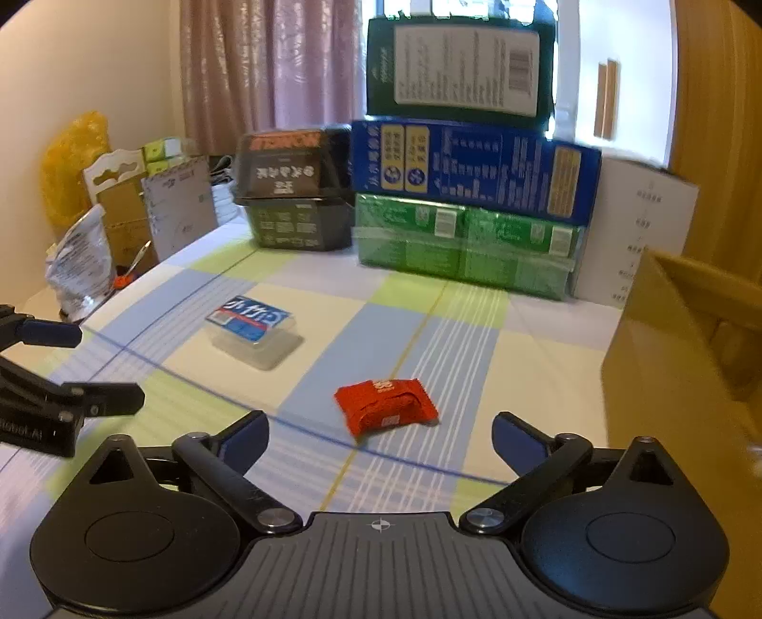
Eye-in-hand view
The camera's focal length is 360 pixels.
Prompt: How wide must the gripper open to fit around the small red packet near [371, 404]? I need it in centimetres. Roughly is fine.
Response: 3 cm

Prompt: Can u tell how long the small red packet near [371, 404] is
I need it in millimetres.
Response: 62 mm

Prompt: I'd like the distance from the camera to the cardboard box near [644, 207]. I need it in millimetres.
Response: 293 mm

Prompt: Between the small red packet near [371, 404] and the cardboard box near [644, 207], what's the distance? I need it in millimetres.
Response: 350 mm

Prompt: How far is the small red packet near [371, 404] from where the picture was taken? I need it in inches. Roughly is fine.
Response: 9 in

